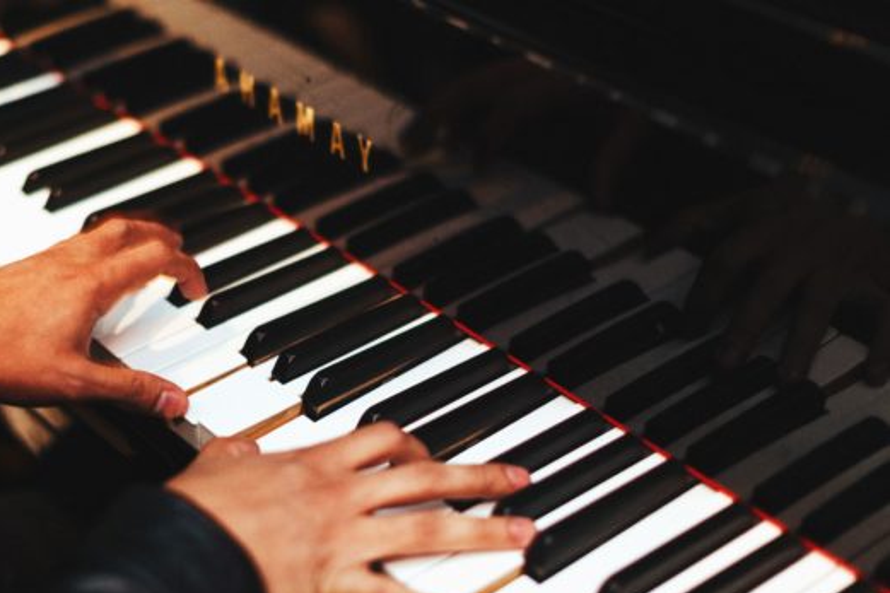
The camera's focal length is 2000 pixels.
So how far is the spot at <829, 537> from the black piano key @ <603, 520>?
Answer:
10.2 centimetres.
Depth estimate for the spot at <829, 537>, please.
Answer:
91.1 centimetres.
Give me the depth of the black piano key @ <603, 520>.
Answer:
92.7 centimetres.
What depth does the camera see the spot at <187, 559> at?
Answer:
84.7 centimetres.
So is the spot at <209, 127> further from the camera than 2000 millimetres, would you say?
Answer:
No.
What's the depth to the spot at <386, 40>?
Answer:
104.4 centimetres.
